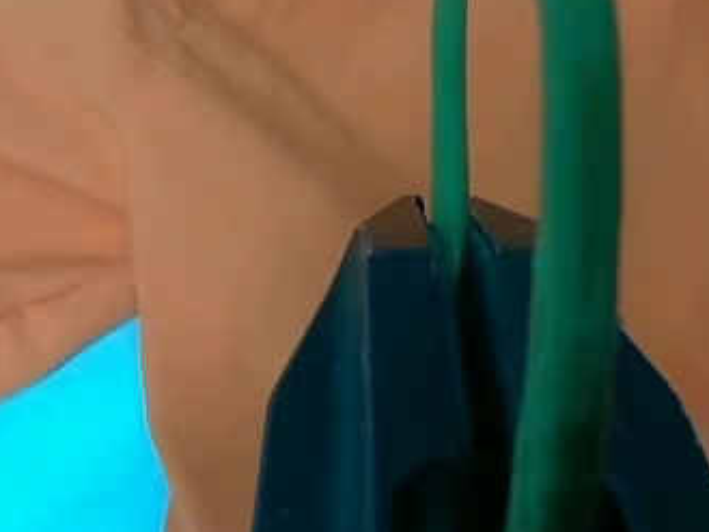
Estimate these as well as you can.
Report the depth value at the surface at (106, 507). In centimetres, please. 21.3 cm
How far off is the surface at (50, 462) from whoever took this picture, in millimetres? 217 mm
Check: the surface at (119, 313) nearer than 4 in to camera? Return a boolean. false
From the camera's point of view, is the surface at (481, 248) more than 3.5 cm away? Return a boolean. true
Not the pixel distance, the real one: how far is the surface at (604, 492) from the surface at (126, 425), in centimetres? 17.4 cm
